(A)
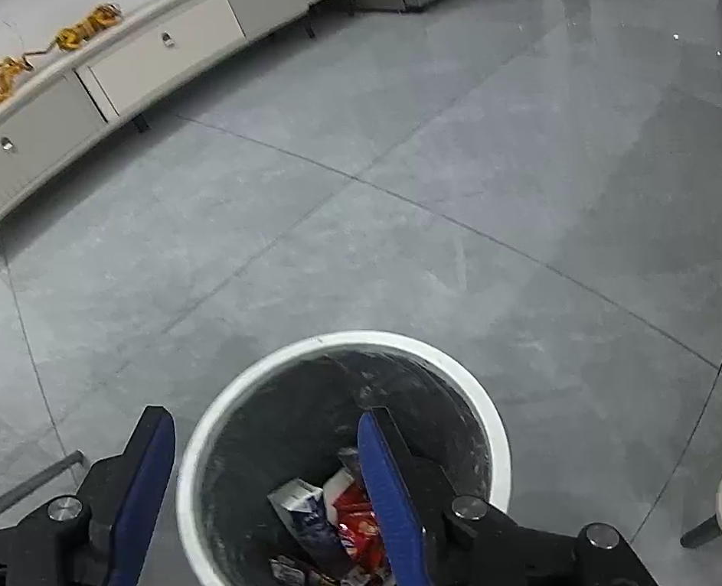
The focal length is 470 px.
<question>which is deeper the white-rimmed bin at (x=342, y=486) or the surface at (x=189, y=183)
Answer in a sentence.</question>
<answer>In terms of distance to the camera, between the white-rimmed bin at (x=342, y=486) and the surface at (x=189, y=183) the larger belongs to the surface at (x=189, y=183).</answer>
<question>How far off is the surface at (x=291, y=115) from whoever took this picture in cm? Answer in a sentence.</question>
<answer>Relative to the camera, the surface at (x=291, y=115) sits at a depth of 129.1 centimetres.</answer>
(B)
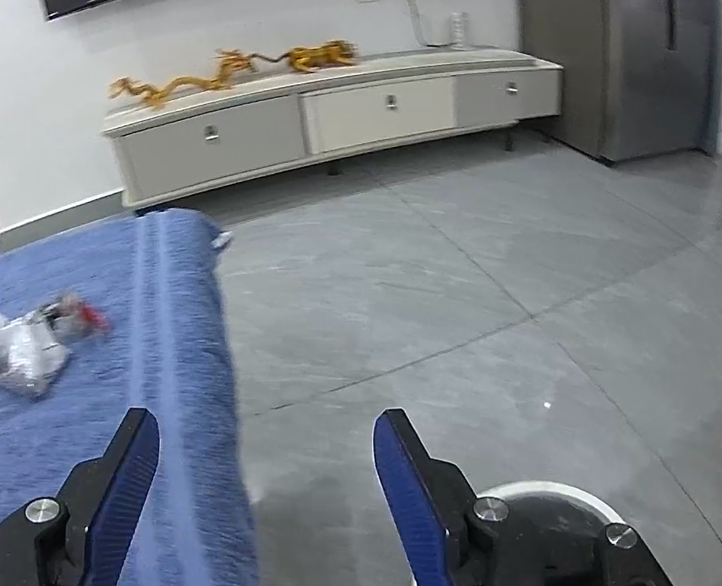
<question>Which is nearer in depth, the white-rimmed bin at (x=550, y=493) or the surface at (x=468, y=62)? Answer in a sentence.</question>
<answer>Depth-wise, of the white-rimmed bin at (x=550, y=493) and the surface at (x=468, y=62), the nearer is the white-rimmed bin at (x=550, y=493).</answer>
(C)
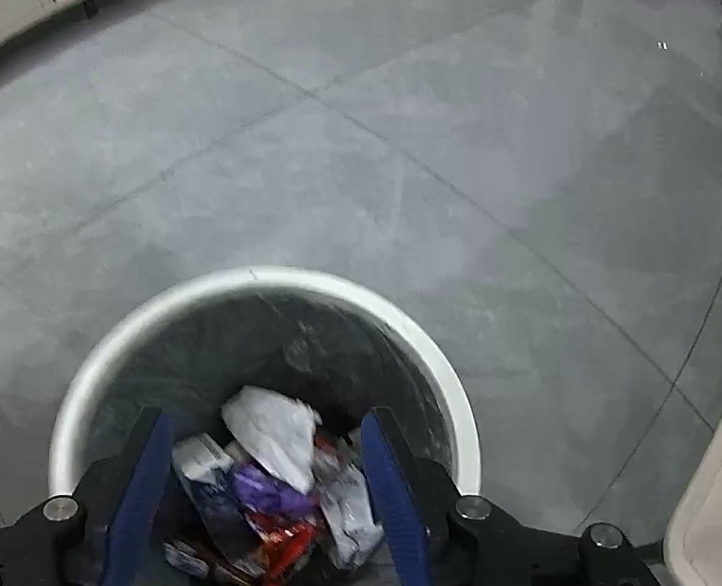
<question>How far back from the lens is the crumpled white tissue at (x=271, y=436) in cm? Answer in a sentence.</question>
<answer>The z-distance from the camera to the crumpled white tissue at (x=271, y=436) is 34.0 centimetres.</answer>
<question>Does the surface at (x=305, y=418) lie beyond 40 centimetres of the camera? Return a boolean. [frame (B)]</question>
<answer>true</answer>
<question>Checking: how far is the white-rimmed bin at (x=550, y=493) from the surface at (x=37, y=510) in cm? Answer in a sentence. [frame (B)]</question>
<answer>The white-rimmed bin at (x=550, y=493) and the surface at (x=37, y=510) are 49.6 centimetres apart.</answer>
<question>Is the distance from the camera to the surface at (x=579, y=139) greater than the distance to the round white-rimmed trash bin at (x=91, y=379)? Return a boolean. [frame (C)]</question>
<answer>true</answer>
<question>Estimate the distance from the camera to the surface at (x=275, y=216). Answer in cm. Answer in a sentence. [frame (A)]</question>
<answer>Looking through the camera, the surface at (x=275, y=216) is about 97.5 centimetres away.</answer>
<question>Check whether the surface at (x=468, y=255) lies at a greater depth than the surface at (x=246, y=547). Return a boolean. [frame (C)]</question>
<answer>true</answer>
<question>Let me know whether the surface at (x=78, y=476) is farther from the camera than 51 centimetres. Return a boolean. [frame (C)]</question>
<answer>false</answer>
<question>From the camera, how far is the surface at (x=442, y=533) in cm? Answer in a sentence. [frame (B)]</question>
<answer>The image puts the surface at (x=442, y=533) at a depth of 7.7 centimetres.</answer>
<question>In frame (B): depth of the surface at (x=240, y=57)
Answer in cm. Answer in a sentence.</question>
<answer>The range from the camera to the surface at (x=240, y=57) is 143.3 centimetres.</answer>
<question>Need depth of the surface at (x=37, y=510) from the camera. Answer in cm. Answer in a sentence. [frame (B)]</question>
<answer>The image puts the surface at (x=37, y=510) at a depth of 6.4 centimetres.</answer>
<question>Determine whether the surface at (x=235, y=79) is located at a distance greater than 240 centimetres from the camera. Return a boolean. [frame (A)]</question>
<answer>false</answer>
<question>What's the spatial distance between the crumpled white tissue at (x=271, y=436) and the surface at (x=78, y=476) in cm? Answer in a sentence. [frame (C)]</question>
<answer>The distance separating the crumpled white tissue at (x=271, y=436) and the surface at (x=78, y=476) is roughly 15.0 centimetres.</answer>
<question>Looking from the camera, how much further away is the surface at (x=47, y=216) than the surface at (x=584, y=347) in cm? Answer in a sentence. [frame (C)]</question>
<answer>The range offset of the surface at (x=47, y=216) beyond the surface at (x=584, y=347) is 10.1 centimetres.</answer>
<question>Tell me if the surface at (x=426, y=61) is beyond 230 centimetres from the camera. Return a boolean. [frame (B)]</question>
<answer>false</answer>
